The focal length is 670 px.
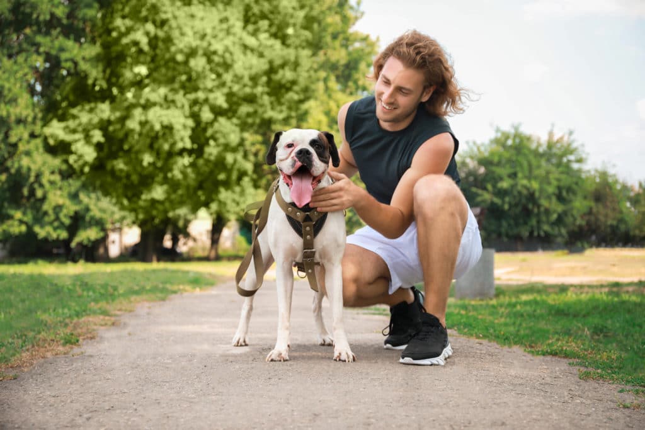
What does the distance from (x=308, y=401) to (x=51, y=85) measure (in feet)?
74.4

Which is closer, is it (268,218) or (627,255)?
(268,218)

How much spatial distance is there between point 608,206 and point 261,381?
2146 inches

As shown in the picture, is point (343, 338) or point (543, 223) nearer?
point (343, 338)

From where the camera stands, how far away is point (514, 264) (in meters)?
23.3

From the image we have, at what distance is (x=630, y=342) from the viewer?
5117 mm

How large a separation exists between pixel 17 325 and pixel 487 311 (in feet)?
16.4

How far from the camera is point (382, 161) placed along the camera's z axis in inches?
188

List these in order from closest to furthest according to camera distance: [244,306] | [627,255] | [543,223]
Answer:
[244,306], [627,255], [543,223]

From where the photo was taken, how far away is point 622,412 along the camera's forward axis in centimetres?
299

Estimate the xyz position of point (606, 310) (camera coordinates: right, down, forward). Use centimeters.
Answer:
(305, 103, 716)

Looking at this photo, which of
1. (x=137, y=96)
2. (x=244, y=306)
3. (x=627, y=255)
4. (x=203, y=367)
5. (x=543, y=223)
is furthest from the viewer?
(x=543, y=223)

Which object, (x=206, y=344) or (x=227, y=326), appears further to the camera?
(x=227, y=326)

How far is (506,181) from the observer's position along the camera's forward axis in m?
43.1

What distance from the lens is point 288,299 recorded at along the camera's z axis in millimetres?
4195

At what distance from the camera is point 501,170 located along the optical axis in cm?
4384

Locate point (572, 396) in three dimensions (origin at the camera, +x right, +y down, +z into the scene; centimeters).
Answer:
(123, 89, 328)

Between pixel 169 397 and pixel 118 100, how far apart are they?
759 inches

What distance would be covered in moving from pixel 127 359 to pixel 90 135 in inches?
701

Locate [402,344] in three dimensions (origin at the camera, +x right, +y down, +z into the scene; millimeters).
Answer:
(565, 915, 4738)

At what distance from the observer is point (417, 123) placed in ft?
15.3

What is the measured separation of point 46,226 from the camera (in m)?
21.7

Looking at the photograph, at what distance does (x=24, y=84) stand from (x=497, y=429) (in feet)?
71.5
